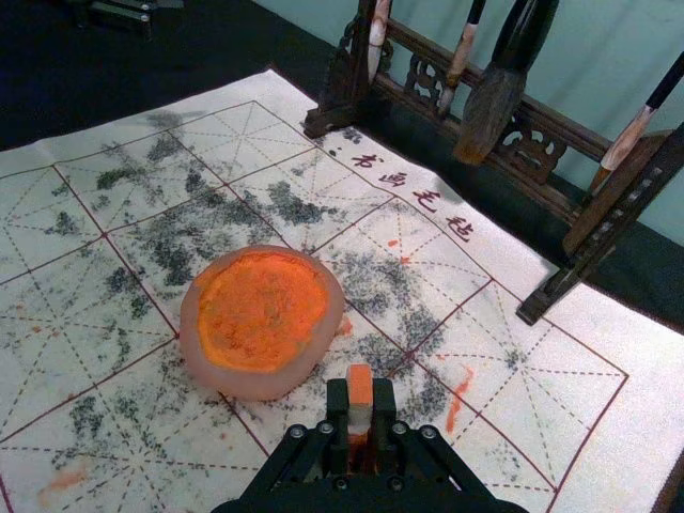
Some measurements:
Work out how far the block at pixel column 359, row 388 is from the camera's viewpoint.
14.7 cm.
i need the depth for pixel column 663, row 438
23.8 cm.
quick q: pixel column 634, row 208 under 60 cm from the cam? Write 1 for yes and 0 for no.
1
In this picture, how far from the camera is pixel column 326, row 97?
38.4 cm.
What's the depth of pixel column 100, row 234 in this frame?
29.5 cm.
